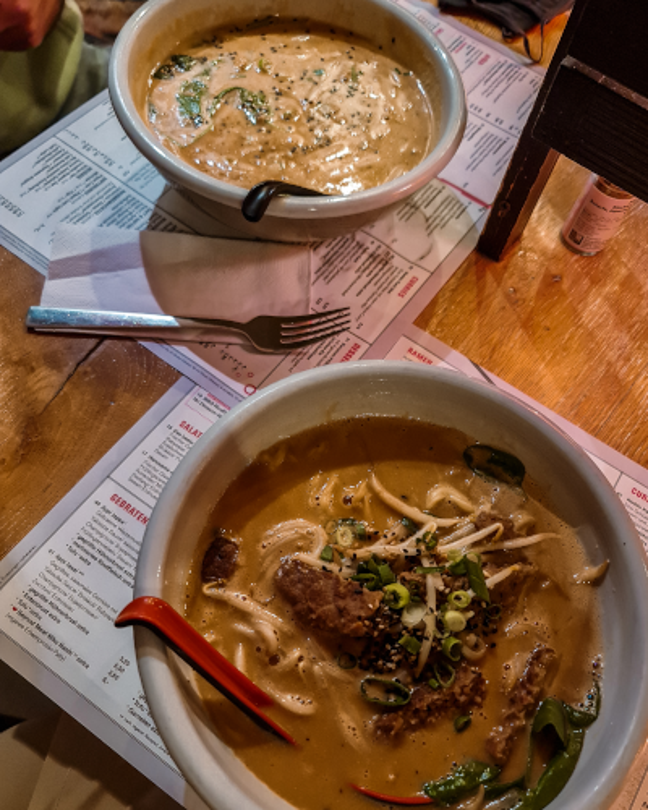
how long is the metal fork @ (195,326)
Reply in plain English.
Lengthwise, the metal fork @ (195,326) comes in at around 193 mm.
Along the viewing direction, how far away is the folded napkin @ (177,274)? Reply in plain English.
The camera's distance to the folded napkin @ (177,274) comes out to 569 mm.
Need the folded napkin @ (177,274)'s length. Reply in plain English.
From one end to the other, the folded napkin @ (177,274) is roughly 160 mm.
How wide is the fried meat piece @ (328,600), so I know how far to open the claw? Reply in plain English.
The fried meat piece @ (328,600) is approximately 27 mm in width.
